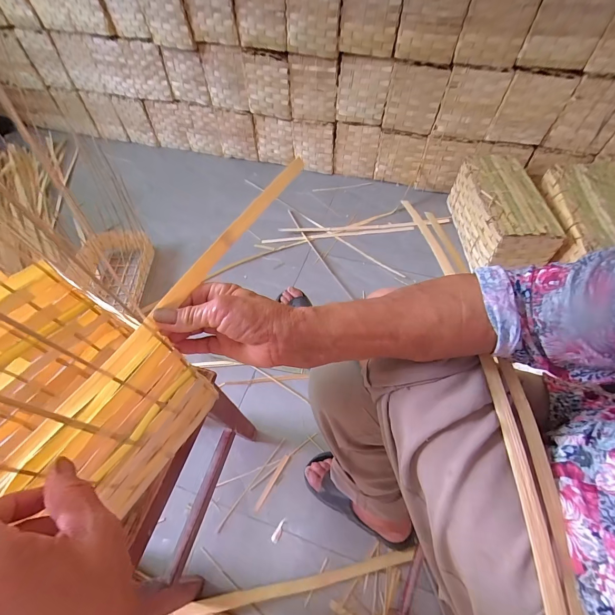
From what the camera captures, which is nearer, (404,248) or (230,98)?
(404,248)

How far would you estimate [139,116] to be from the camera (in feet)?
5.122

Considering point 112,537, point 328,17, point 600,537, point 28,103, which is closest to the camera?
point 112,537

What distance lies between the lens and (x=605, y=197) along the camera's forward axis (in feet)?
2.890

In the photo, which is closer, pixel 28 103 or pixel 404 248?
pixel 404 248

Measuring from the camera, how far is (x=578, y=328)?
22.1 cm

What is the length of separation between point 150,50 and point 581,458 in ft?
6.175

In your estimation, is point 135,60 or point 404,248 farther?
point 135,60

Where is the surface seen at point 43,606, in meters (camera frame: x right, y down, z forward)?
(-0.127, 0.145, 0.147)

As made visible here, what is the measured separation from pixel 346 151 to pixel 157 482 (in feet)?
4.289

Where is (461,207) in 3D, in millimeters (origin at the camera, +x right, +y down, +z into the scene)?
(538, -349, 1063)

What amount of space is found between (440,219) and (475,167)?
19.9 cm

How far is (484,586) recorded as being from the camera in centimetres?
23.2

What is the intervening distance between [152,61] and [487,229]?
1.562m

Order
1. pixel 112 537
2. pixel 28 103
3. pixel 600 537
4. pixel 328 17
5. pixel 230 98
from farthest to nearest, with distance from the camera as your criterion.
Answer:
1. pixel 28 103
2. pixel 230 98
3. pixel 328 17
4. pixel 600 537
5. pixel 112 537

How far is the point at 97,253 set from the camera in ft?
3.419

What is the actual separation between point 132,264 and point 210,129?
82.1cm

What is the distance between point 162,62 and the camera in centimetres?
134.0

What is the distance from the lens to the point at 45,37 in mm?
1428

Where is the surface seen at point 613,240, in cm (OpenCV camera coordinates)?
(80.2, -17.5, 79.8)

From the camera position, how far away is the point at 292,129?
131.6 centimetres

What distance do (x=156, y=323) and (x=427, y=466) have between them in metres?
0.276

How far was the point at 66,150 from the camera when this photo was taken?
165.1cm
